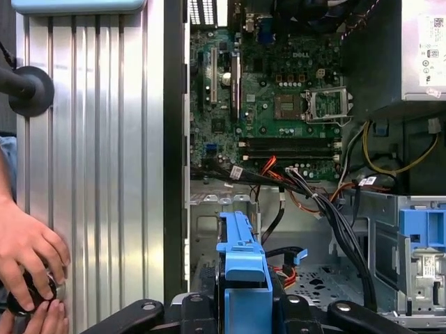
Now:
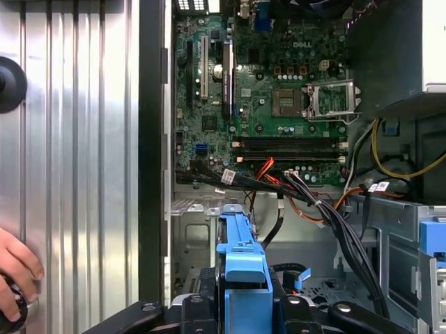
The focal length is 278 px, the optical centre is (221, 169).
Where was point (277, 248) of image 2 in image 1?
[278, 237]
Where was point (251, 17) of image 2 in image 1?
[255, 31]
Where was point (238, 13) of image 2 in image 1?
[244, 27]
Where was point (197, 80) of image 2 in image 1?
[207, 87]
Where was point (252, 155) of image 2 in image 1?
[257, 154]
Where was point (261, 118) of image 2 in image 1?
[264, 121]
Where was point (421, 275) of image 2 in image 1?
[399, 254]
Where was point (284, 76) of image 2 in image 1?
[285, 83]
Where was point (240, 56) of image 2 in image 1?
[246, 65]
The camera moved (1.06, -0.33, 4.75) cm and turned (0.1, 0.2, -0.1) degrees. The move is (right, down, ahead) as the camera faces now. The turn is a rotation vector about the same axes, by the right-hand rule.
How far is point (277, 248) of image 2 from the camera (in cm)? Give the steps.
Match in image 1: (278, 237)
Lens distortion: small
With the camera's turn undone = (278, 237) rotated by (-0.1, -0.2, 0.1) degrees = (277, 238)
Parallax in y = 238 − 248 = -10 px
Pixels from centre = 238 − 169 = 69 px
Depth = (focal length × move down − pixels from centre × move ahead) / parallax = (278 × (-0.33) − 69 × 4.75) / (-10) = (-91.74 − 327.75) / (-10) = -419.49 / (-10) = 41.9 cm
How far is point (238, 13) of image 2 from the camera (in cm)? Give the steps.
Match in image 1: (244, 27)
Lens distortion: small
With the camera's turn undone = (244, 27) rotated by (-0.1, -0.2, 0.1) degrees = (243, 28)
Parallax in y = 28 − 13 = 15 px
Pixels from centre = 28 − 169 = -141 px
Depth = (focal length × move down − pixels from centre × move ahead) / parallax = (278 × (-0.33) − (-141) × 4.75) / 15 = (-91.74 − (-669.75)) / 15 = 578.01 / 15 = 38.5 cm
